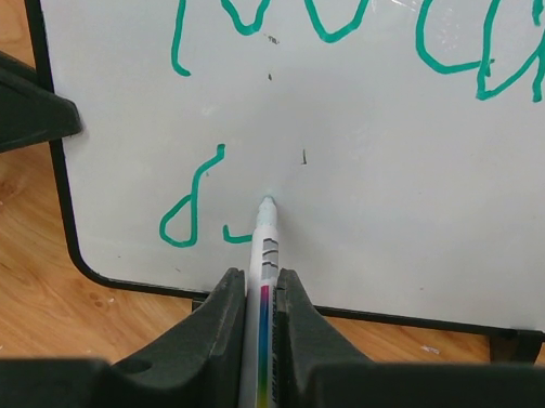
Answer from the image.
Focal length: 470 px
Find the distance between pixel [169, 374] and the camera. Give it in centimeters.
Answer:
6.7 cm
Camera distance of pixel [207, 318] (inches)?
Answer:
3.9 in
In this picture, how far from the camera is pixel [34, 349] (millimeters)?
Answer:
243 mm
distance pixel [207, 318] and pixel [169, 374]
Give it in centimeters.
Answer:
3.3 cm
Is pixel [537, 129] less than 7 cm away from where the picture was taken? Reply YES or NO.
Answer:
NO
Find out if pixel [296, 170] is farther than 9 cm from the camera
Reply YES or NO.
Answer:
YES
